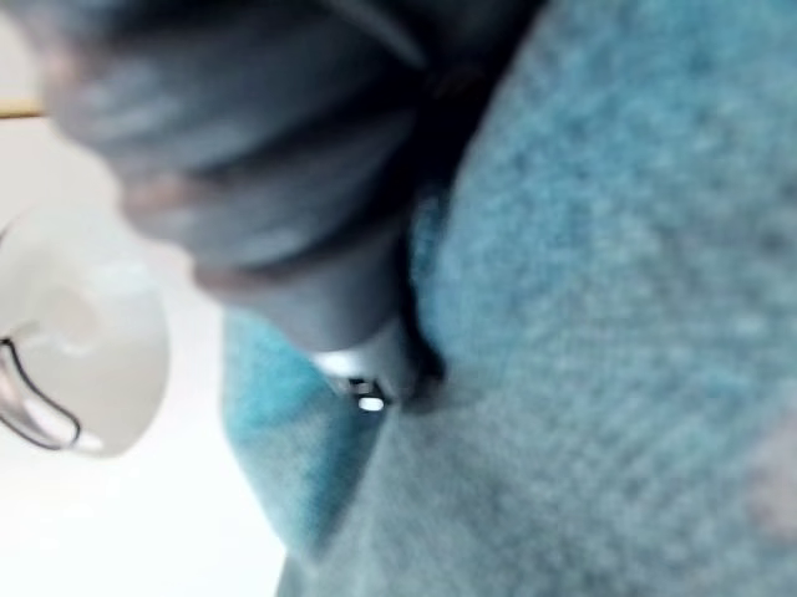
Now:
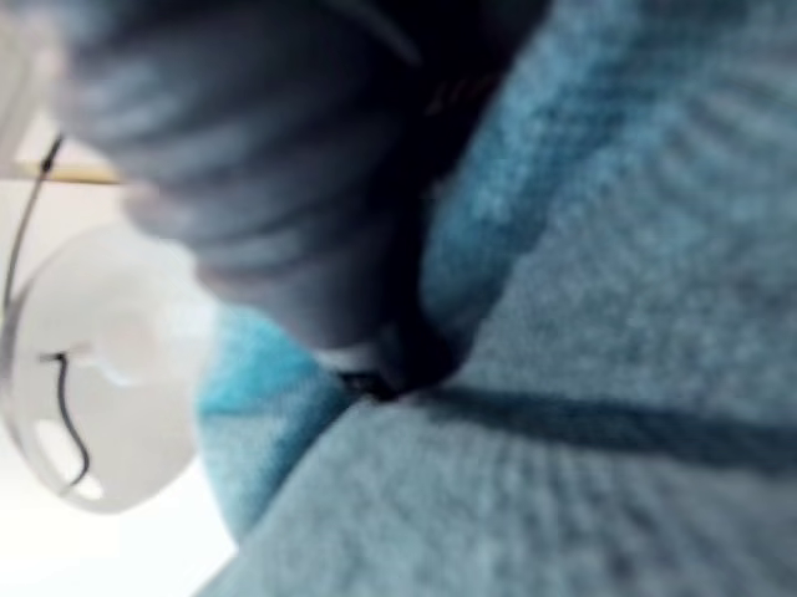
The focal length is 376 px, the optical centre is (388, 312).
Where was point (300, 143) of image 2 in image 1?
on the gripper
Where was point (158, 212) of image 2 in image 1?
on the gripper
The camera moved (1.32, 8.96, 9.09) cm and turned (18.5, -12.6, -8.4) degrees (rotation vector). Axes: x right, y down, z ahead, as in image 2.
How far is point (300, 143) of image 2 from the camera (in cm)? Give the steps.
Same point in image 1: it moves with the camera, so can't triangulate
Estimated depth ~ 4.7 cm
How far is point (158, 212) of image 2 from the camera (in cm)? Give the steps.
Same point in image 1: it moves with the camera, so can't triangulate
Estimated depth ~ 5.1 cm
